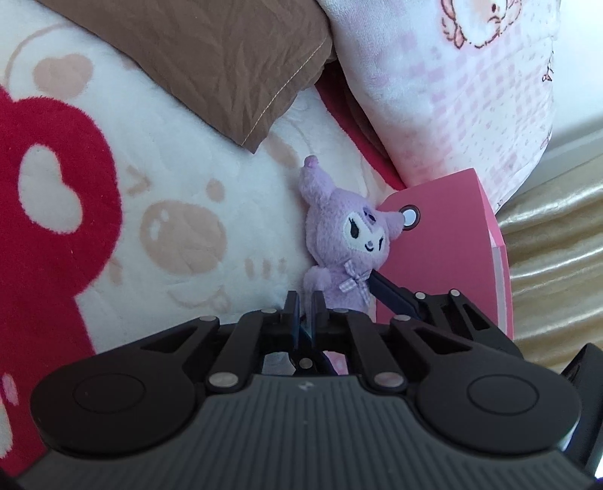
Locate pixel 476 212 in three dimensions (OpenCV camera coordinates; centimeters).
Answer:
(14.2, -1.6, 20.2)

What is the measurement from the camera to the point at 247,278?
15.5cm

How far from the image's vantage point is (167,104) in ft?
0.431

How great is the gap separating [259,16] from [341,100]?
6.14 inches

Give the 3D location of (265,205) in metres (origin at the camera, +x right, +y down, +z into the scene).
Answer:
(-0.024, -0.017, 0.174)

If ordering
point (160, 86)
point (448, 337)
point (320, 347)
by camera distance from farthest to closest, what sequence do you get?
point (160, 86) > point (320, 347) > point (448, 337)

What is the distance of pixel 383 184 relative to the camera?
0.969ft

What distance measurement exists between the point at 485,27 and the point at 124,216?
0.919 feet

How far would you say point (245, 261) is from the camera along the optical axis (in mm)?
157

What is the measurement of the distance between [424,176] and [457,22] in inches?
8.02

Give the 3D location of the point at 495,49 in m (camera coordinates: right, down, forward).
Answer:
(0.178, -0.170, 0.174)

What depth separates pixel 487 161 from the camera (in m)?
0.350

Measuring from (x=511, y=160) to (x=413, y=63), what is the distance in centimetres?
35.9

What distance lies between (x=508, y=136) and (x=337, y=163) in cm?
31.1

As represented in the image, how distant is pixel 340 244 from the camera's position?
175 mm

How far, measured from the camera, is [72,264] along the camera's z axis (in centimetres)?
8.7

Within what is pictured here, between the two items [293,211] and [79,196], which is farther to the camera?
[293,211]

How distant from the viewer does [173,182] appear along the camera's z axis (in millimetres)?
132

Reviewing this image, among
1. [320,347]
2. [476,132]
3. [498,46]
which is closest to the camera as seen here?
[320,347]

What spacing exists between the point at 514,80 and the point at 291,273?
14.02 inches

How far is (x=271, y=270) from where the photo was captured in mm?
168

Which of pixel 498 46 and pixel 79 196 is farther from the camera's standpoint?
pixel 498 46
